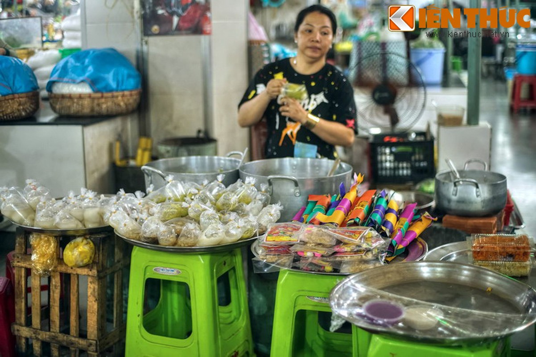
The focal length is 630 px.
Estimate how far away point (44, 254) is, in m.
2.56
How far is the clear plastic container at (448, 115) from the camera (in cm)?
463.7
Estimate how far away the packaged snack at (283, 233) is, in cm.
210.0
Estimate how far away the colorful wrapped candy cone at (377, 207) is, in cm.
225.4
